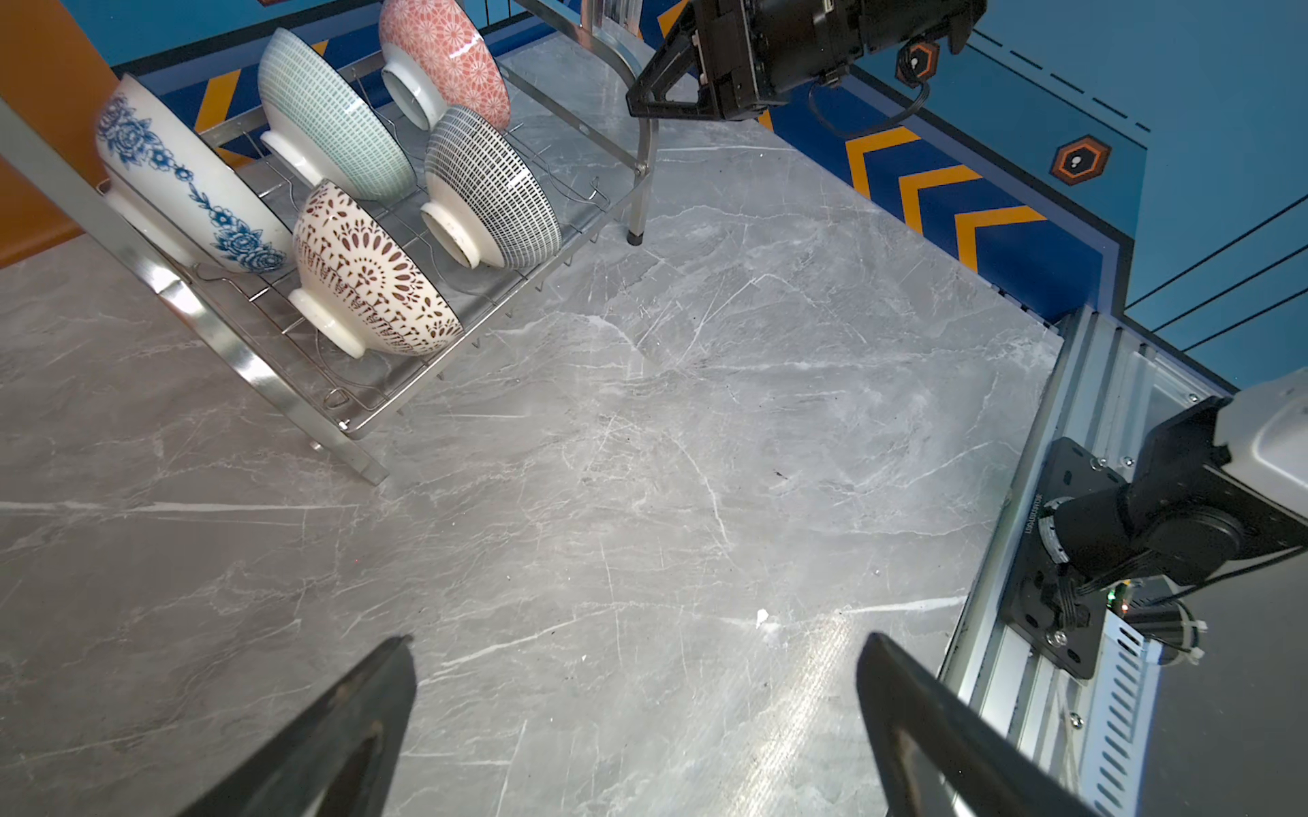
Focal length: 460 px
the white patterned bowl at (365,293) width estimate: 65 mm
